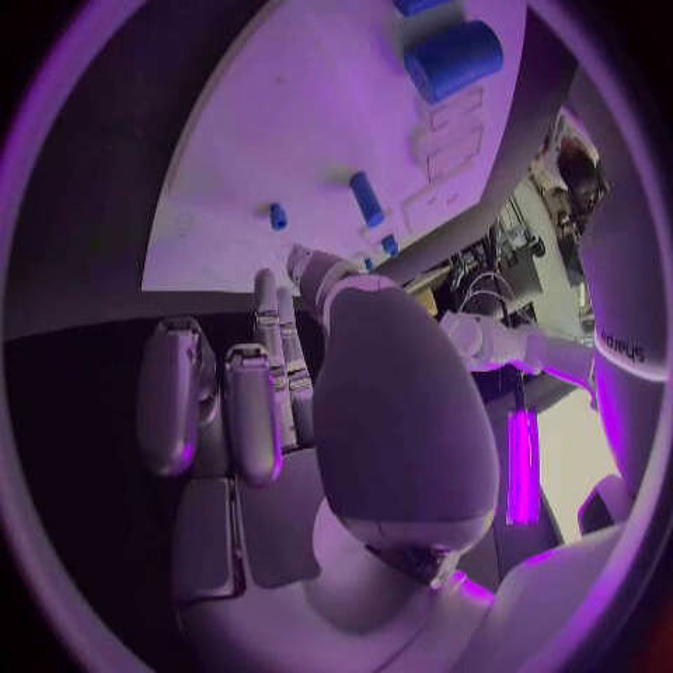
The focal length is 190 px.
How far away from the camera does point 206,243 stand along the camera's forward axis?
140 millimetres

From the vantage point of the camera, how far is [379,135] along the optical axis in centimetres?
11.6

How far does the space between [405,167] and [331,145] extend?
0.091 m

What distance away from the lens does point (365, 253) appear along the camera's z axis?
0.999ft

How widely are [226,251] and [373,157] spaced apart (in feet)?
0.511

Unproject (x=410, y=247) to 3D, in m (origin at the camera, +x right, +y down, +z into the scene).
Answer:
(0.169, -0.153, 0.371)

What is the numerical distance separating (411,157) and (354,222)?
0.092 metres

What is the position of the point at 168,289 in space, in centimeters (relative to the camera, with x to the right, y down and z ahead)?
(-17.4, -3.9, 15.4)

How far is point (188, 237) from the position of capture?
12.2 centimetres

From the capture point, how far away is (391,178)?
167mm

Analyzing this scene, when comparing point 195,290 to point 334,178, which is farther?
point 195,290

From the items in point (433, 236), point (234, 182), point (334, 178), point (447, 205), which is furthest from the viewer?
point (433, 236)

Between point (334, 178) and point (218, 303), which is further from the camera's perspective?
point (218, 303)

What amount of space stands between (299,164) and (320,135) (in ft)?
0.080

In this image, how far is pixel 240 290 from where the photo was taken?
240 mm

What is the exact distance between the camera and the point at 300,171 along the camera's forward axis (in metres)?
0.125

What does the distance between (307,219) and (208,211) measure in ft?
0.322

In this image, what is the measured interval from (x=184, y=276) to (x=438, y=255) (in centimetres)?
63.5

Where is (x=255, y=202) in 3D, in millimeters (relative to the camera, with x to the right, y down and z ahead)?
(-61, -86, 131)

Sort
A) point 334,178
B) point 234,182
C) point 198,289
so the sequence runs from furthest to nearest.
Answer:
point 198,289
point 334,178
point 234,182

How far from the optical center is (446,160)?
136mm

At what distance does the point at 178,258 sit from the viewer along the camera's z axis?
133 mm
